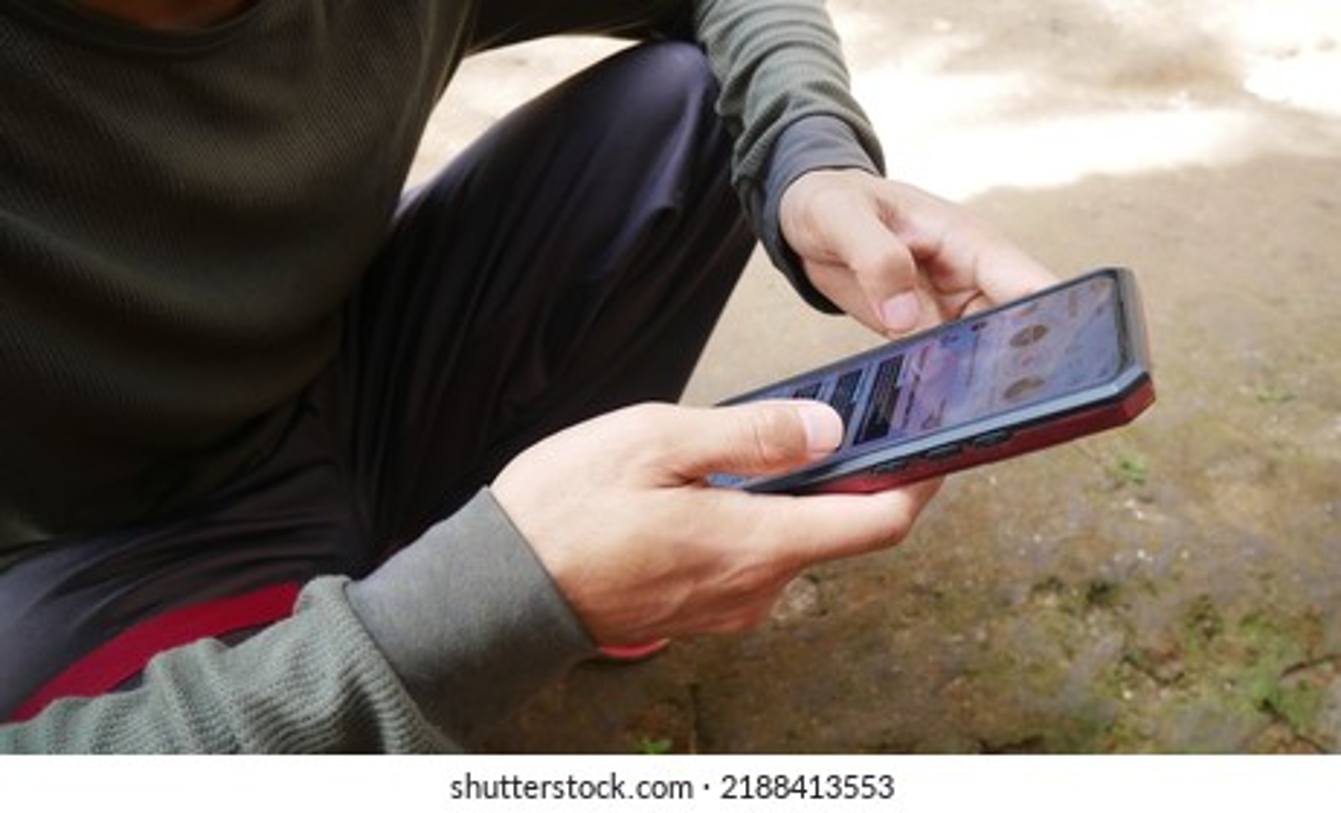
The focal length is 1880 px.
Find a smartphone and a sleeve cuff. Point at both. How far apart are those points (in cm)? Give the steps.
Smartphone: pixel (979, 390), depth ≈ 62.0 cm
Sleeve cuff: pixel (471, 619), depth ≈ 58.2 cm
Gap across the image ≈ 17.8 cm
Depth gap = 62.0 - 58.2 = 3.8 cm
Total distance = √(gap across the image² + depth gap²) = √(17.8² + 3.8²) = 18.2 cm
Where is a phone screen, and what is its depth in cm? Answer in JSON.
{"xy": [976, 367], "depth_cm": 63.8}
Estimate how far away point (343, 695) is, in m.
0.574
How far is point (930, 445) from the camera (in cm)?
60.1
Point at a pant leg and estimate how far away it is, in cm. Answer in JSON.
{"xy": [544, 283], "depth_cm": 79.5}
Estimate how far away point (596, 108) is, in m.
0.804
